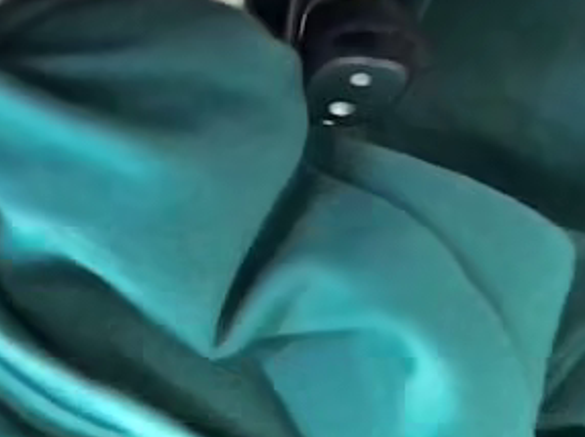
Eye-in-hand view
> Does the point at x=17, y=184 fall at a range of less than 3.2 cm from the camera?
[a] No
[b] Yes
[a]
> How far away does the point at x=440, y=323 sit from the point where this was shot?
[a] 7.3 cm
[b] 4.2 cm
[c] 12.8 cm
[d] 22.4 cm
[a]
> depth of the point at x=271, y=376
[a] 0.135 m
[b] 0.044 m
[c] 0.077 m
[c]
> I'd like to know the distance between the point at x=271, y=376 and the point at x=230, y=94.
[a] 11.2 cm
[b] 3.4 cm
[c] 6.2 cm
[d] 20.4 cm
[b]
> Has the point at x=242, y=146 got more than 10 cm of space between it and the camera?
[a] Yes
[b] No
[b]
